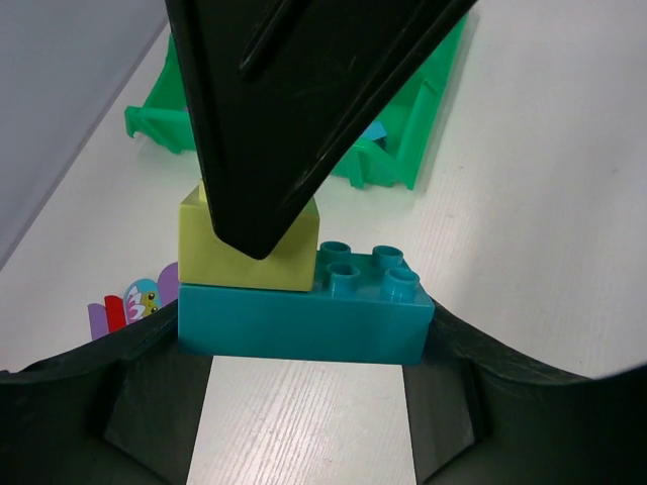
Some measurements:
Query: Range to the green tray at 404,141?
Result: 35.9 cm
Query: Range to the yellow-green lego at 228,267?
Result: 9.0 cm
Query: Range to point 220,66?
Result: 6.5 cm
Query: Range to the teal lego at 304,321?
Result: 9.7 cm
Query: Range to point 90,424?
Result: 6.8 cm
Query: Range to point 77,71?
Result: 52.8 cm
